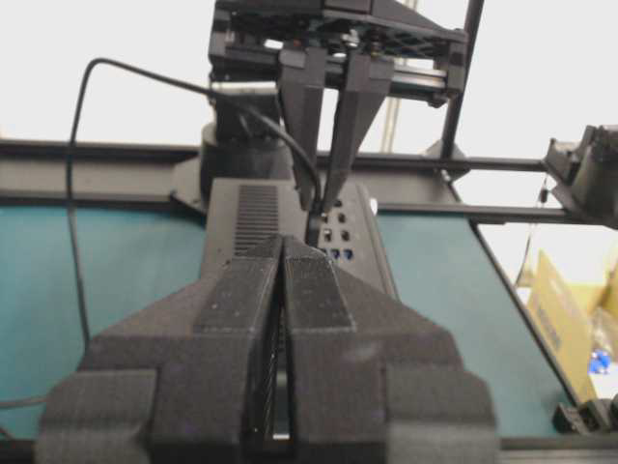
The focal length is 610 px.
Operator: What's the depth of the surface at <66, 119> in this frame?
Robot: 1083 millimeters
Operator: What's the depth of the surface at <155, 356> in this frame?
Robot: 61 millimeters
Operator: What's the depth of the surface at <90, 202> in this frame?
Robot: 733 millimeters
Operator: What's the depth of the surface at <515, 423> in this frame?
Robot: 500 millimeters
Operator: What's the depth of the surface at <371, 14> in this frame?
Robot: 281 millimeters
